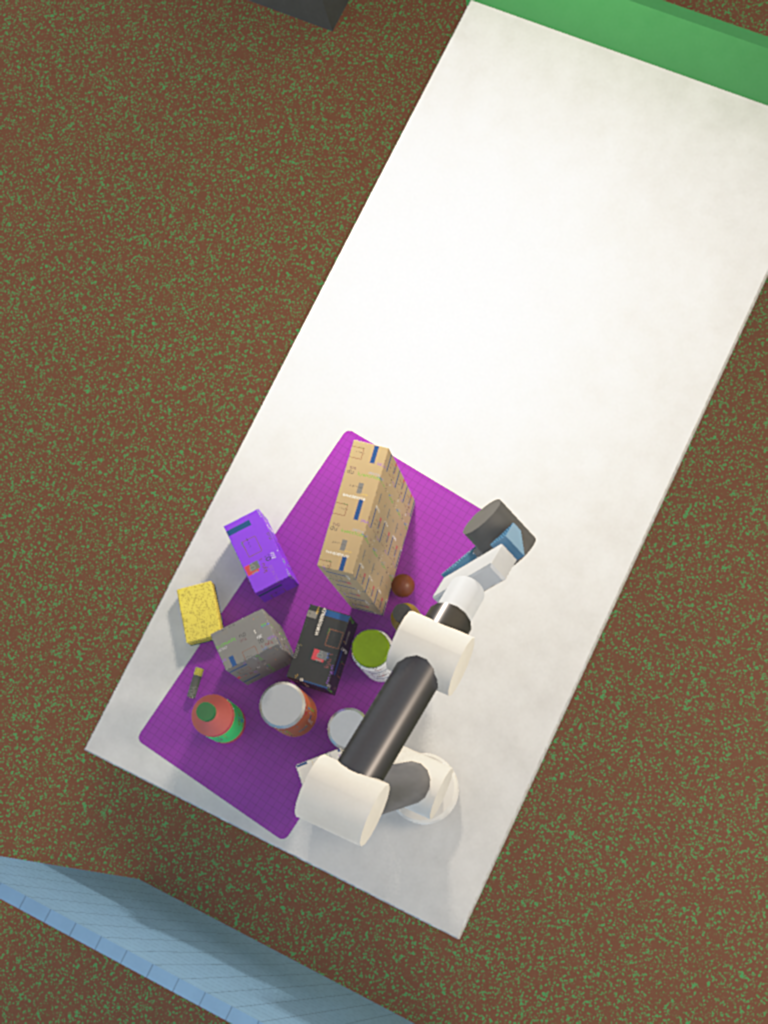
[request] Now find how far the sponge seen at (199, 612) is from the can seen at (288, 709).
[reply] 0.26 m.
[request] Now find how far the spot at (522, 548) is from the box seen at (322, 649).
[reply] 0.48 m.
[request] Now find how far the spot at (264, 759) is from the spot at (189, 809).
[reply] 0.75 m.
